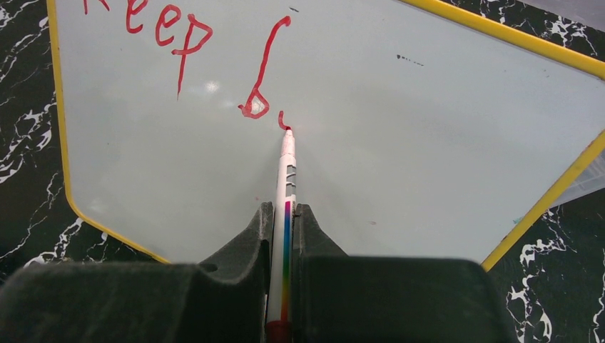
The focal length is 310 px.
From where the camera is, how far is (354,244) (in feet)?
0.729

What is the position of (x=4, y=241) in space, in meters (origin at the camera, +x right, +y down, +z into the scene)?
(-0.310, 0.069, 0.318)

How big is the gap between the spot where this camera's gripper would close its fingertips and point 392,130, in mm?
82

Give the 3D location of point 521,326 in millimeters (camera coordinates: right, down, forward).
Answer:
(233, 162, 325)

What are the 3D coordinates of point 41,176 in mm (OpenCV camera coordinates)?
(-297, 1, 347)

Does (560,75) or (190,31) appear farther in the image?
(190,31)

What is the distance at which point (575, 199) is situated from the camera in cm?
38.9

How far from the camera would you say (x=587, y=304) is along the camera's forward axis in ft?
1.115

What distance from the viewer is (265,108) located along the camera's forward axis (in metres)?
0.201

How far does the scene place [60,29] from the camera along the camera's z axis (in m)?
0.222

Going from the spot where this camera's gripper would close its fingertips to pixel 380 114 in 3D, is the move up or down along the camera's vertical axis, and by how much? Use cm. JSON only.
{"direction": "up", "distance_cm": 5.3}

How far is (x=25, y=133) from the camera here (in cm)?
36.5

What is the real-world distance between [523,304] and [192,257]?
1.153 feet

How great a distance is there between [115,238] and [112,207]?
0.124ft

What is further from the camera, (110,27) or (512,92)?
(110,27)

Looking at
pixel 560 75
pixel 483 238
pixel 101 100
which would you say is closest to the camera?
pixel 560 75

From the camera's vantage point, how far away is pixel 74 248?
0.321 m

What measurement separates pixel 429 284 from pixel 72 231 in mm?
396

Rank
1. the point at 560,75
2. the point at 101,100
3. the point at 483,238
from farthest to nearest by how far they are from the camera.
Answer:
the point at 101,100 > the point at 483,238 > the point at 560,75

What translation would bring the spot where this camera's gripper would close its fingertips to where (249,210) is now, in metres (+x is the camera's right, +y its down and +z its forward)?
(-0.033, 0.010, 0.089)

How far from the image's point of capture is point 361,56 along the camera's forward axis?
6.76 inches

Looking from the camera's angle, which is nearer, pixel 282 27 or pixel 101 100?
pixel 282 27

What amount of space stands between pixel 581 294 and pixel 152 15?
0.495 m

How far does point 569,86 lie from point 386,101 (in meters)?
0.087

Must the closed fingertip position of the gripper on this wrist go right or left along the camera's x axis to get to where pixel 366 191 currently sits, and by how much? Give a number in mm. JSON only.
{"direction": "right", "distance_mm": 49}

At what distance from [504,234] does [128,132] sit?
0.906 feet

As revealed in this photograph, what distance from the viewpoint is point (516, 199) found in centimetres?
17.8
